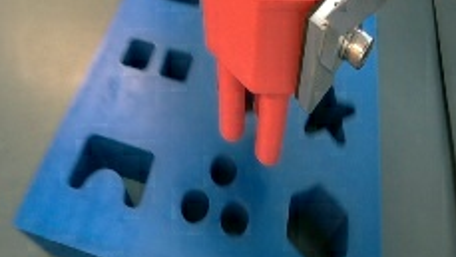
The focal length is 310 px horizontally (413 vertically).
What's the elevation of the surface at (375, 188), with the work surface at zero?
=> Roughly 1.9 inches
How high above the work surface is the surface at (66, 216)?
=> Roughly 1.9 inches
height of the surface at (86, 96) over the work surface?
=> Roughly 1.9 inches
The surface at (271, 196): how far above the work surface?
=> Roughly 1.9 inches
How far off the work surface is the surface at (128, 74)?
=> Roughly 1.9 inches
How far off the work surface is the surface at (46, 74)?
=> Roughly 0.0 inches
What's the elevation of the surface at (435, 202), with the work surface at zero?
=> Roughly 0.0 inches
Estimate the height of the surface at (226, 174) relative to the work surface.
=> Roughly 1.3 inches
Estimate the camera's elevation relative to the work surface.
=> Roughly 9.7 inches
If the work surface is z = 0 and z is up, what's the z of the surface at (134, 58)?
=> Roughly 1.3 inches
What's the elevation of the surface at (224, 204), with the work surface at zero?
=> Roughly 1.9 inches
